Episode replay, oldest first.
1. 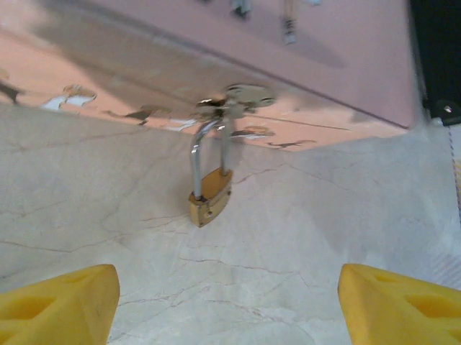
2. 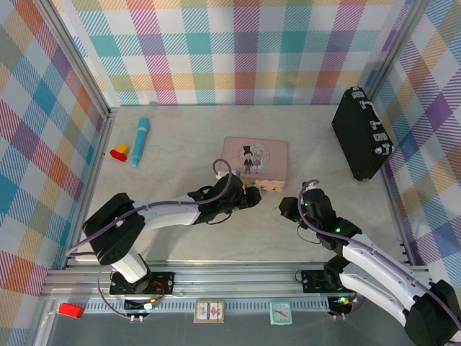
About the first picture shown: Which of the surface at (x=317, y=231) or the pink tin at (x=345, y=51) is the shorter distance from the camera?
The pink tin at (x=345, y=51).
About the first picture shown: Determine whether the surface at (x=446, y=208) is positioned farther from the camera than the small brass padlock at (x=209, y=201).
Yes.
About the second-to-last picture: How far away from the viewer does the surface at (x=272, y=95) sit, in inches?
4.2 inches.
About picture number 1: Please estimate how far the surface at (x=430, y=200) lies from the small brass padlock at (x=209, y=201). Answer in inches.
14.9 inches.
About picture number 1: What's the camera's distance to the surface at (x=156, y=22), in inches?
2.9 inches.
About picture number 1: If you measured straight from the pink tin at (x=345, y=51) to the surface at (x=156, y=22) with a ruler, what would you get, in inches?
3.6 inches.
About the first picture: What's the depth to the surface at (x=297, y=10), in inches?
4.4 inches.
